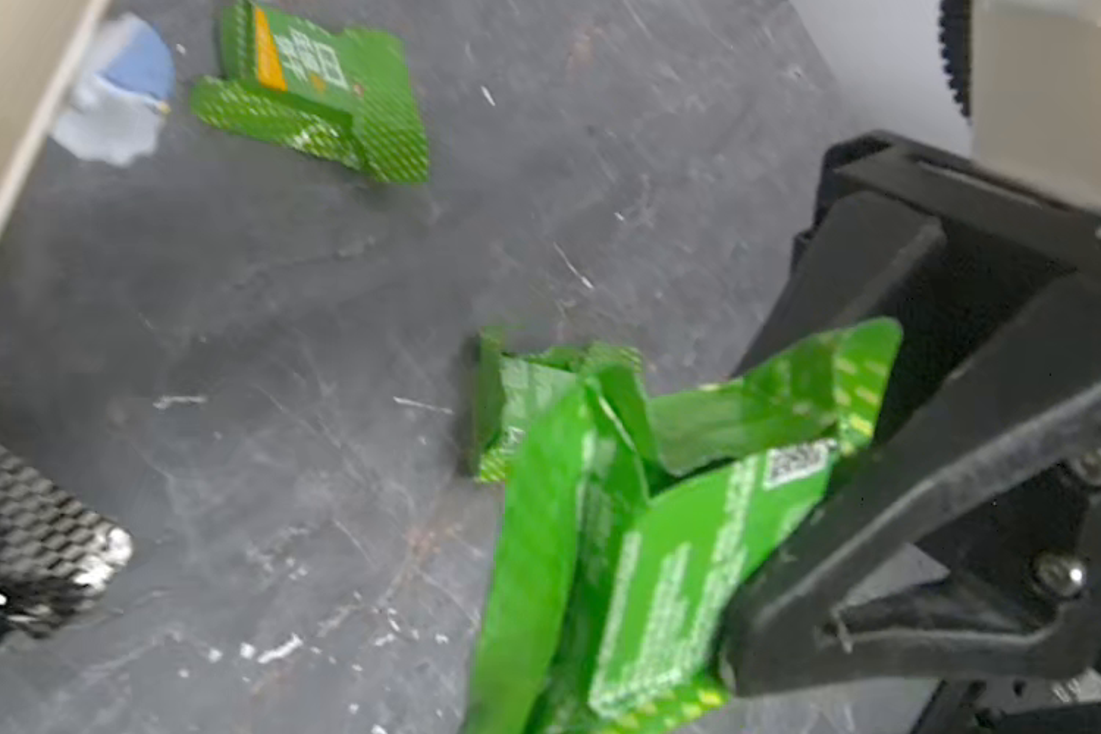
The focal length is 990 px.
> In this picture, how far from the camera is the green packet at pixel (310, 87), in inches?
14 inches
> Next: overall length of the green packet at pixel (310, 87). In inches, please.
3 inches
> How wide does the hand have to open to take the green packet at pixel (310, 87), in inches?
2 inches
